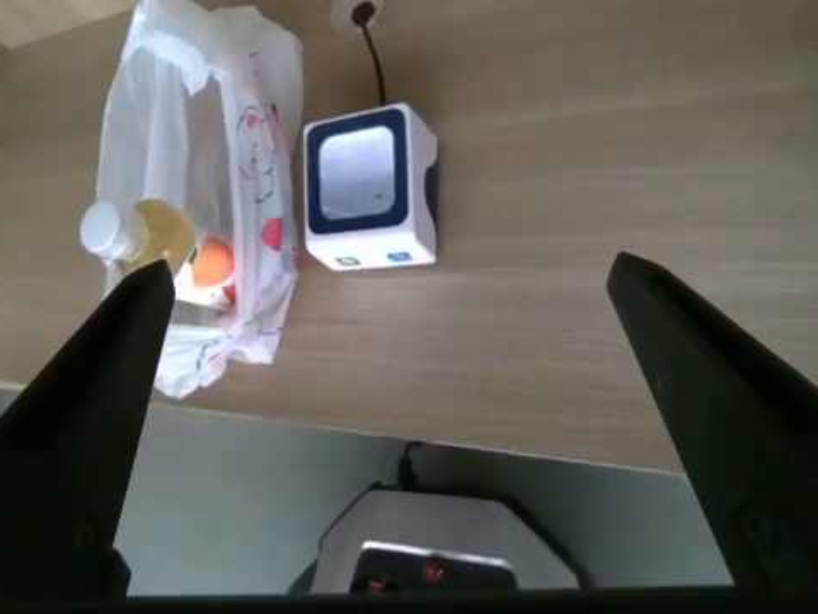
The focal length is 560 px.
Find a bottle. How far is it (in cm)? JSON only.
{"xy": [142, 236], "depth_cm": 39.3}
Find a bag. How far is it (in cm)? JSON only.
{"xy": [201, 118], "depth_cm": 53.6}
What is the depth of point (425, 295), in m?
0.443
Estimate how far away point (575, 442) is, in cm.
37.6
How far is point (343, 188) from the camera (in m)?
0.425
